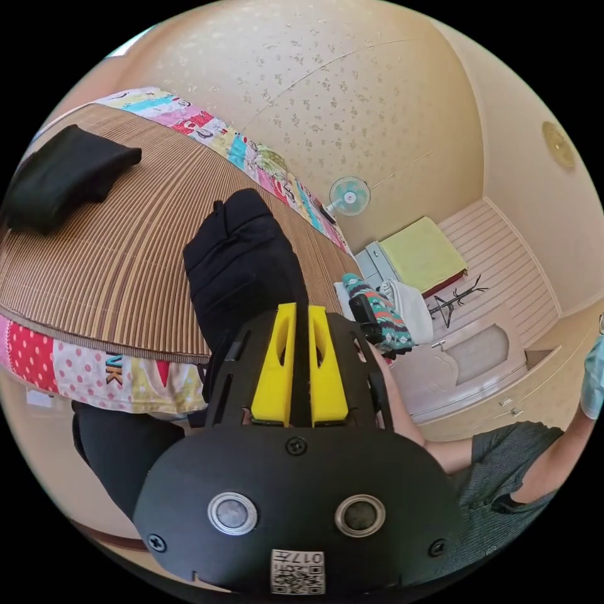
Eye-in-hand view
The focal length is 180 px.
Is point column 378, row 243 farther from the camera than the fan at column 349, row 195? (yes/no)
Yes.
